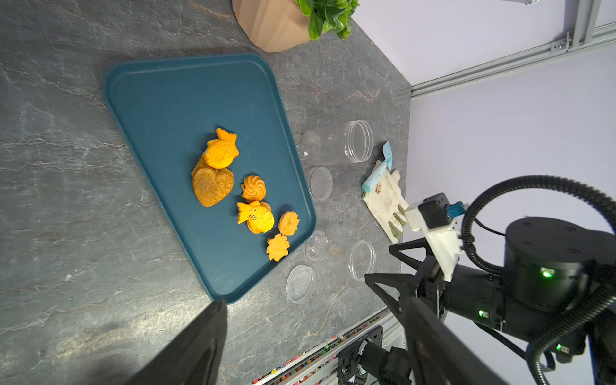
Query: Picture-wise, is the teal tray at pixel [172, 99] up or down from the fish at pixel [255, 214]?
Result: up
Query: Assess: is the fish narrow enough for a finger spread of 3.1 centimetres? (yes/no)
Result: no
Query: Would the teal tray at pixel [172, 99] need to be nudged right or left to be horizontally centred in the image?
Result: right
